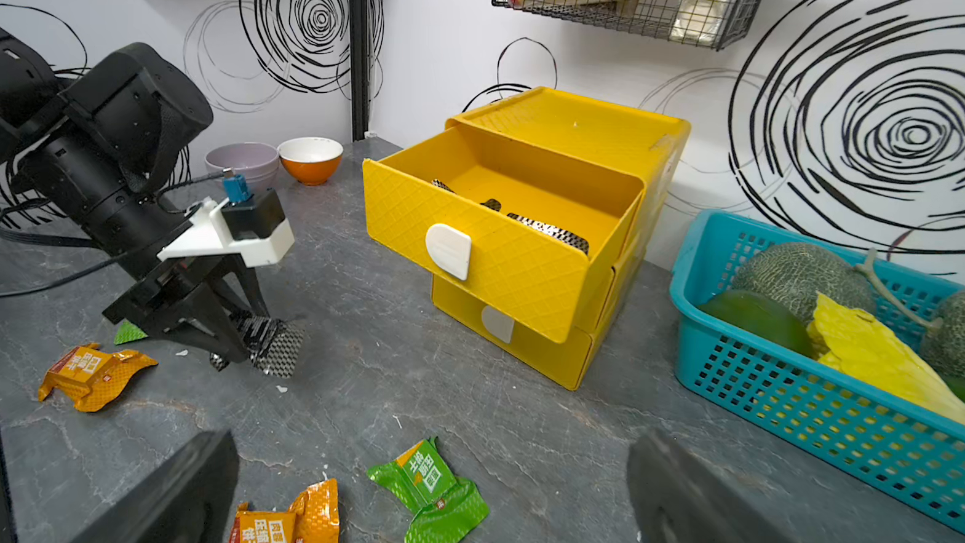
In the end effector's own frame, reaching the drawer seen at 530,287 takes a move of 62 mm right, 70 mm down and 156 mm forward.
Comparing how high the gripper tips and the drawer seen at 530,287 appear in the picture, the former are lower.
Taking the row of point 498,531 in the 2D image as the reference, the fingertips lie above it.
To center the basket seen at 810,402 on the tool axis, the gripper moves 323 mm right and 204 mm down.
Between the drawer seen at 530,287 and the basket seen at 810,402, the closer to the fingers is the drawer.
